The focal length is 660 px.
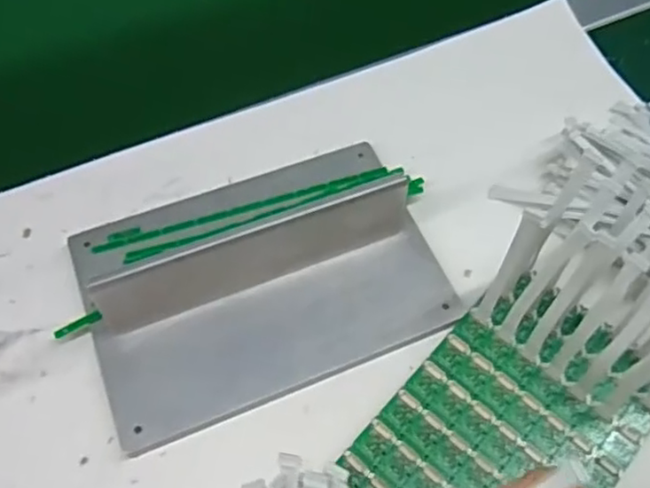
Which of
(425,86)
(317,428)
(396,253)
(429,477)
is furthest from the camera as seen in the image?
(425,86)

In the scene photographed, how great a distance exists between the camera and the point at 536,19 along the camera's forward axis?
50.2 centimetres

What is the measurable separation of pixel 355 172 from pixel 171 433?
0.196 m

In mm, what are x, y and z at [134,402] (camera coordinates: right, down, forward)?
(-98, 82, 345)

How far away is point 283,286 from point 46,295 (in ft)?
0.454

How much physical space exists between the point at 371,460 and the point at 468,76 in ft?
0.920

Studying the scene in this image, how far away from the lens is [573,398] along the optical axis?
34.7cm

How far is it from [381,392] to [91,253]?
0.187m

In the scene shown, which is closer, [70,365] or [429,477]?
[429,477]

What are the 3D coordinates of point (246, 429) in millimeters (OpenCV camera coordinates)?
(-42, 98, 351)

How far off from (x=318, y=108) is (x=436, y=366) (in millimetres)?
203

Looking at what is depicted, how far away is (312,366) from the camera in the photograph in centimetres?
36.5

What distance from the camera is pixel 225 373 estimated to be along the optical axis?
0.358 meters

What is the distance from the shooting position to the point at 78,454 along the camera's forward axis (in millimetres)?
342

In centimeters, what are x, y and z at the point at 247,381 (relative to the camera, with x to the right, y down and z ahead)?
(-4.1, 7.4, 35.8)

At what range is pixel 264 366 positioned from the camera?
36.1 centimetres

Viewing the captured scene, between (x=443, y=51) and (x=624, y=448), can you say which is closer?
(x=624, y=448)

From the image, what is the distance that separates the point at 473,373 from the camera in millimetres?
352

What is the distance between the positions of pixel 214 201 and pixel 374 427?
173 mm

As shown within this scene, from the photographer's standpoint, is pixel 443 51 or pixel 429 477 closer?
pixel 429 477

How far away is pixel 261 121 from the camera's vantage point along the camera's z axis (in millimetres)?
452

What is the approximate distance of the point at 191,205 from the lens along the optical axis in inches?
16.38

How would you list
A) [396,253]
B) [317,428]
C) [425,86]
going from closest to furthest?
[317,428], [396,253], [425,86]
